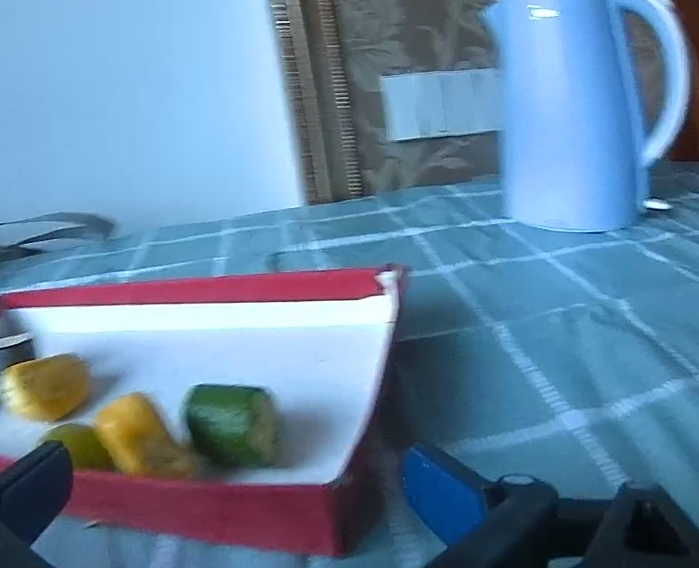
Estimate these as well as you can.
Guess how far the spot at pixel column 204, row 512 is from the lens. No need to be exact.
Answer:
Somewhere near 18 cm.
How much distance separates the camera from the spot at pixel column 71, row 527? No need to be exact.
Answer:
Close to 20 cm.
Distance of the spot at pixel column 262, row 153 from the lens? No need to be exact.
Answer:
78 cm or so.
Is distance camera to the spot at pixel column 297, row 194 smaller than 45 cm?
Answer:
No.
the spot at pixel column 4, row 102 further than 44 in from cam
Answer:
No.
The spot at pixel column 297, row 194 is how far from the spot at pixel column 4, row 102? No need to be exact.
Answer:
Looks like 46 cm.
